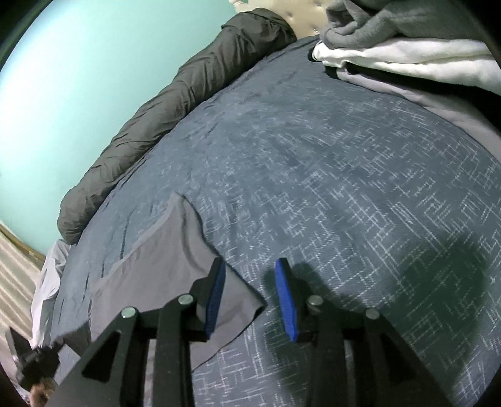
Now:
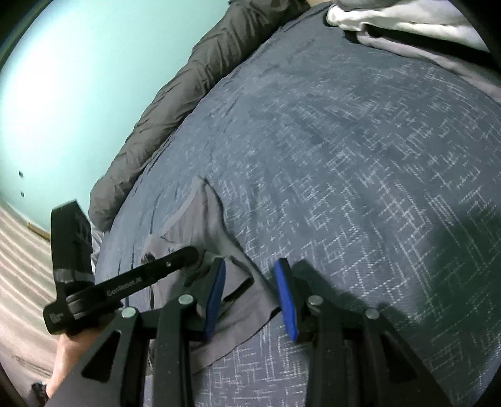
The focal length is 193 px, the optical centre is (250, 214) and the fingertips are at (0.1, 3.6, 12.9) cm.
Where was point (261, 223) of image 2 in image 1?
[240, 234]
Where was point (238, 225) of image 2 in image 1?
[218, 237]
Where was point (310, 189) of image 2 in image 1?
[287, 203]
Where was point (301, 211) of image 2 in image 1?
[279, 222]
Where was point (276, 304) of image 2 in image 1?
[258, 305]
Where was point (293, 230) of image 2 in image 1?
[272, 238]
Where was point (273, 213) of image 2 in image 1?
[252, 225]
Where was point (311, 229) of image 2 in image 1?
[288, 237]
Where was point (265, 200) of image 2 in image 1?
[244, 214]
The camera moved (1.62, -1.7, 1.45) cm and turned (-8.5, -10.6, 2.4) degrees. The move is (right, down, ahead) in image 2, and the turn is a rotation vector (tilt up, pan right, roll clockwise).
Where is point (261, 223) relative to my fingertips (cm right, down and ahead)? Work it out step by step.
Match in image 1: (240, 234)
Lens distortion: small
With the camera's turn undone = (240, 234) rotated by (8.5, 10.6, -2.4) degrees = (276, 205)
Parallax in y = 205 - 223 = -18 px
Pixels from centre = 205 - 214 = -9 px
Depth = (focal length * move down - pixels from centre * move ahead) / parallax = (193 * (-1.7) - (-9) * 1.45) / (-18) = (-328.1 - (-13.05)) / (-18) = -315.05 / (-18) = 17.5 cm
Right of the camera = (x - centre x) * depth / focal length = (261 - 250) * 17.5 / 193 = 1.0 cm
Down from the camera = (y - centre y) * depth / focal length = (223 - 214) * 17.5 / 193 = 0.8 cm
Offset = (right, down, depth) - fingertips = (1.0, 0.8, 17.5) - (0.1, 3.6, 12.9) = (0.9, -2.8, 4.6) cm
Would closing now pinch that exact spot? no
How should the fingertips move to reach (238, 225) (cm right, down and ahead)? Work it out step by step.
Match in image 1: (218, 237)
Lens distortion: too large to triangulate
Depth by eye ~ 19.9 cm
Right of the camera = (x - centre x) * depth / focal length = (238 - 250) * 19.9 / 193 = -1.2 cm
Down from the camera = (y - centre y) * depth / focal length = (225 - 214) * 19.9 / 193 = 1.1 cm
Offset = (right, down, depth) - fingertips = (-1.2, 1.1, 19.9) - (0.1, 3.6, 12.9) = (-1.3, -2.5, 7.0) cm
Would closing now pinch that exact spot? no
